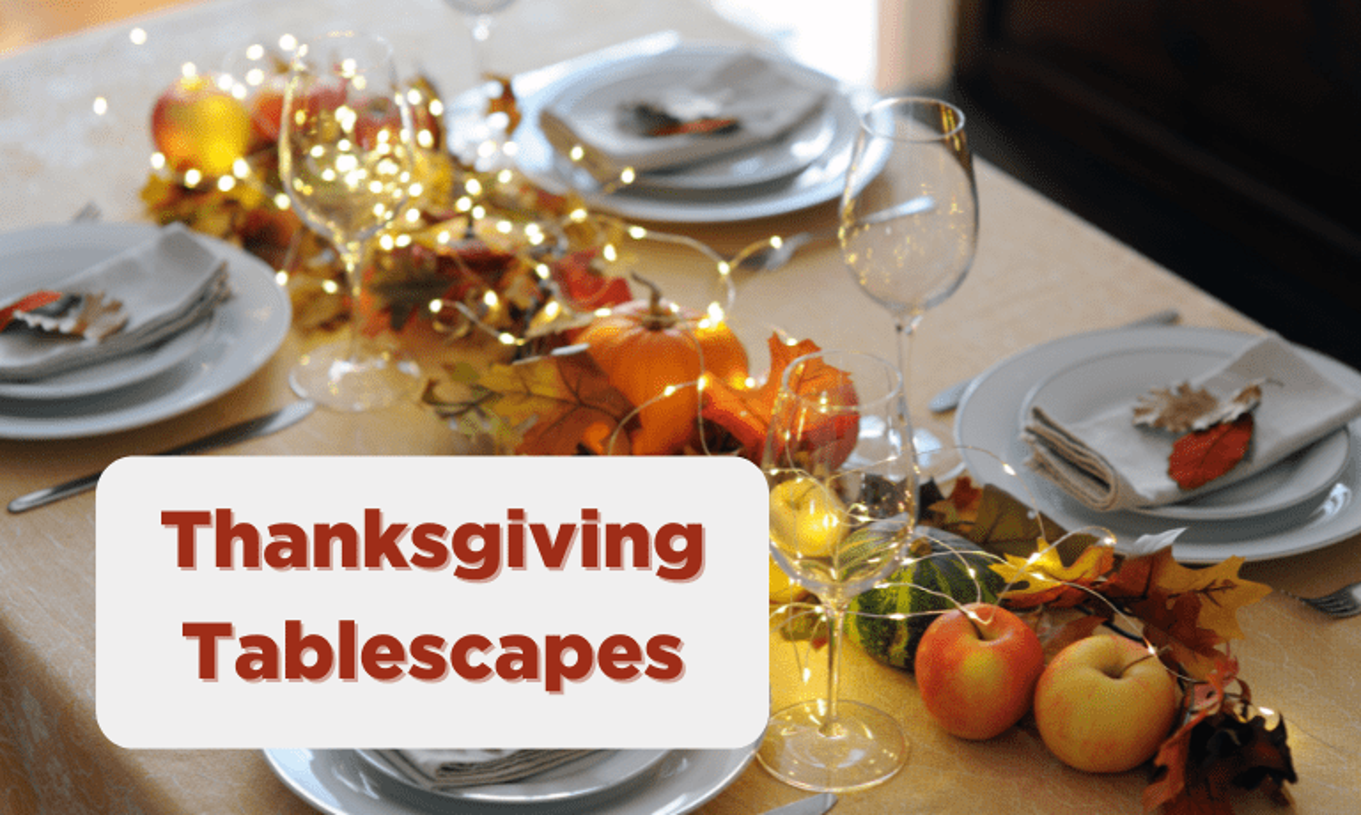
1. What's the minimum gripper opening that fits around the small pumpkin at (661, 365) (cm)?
9.6 cm.
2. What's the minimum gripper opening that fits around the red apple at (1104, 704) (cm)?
6.8 cm.
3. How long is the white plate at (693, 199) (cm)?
25.8 cm.
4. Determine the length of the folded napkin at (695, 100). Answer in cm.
20.1 cm.
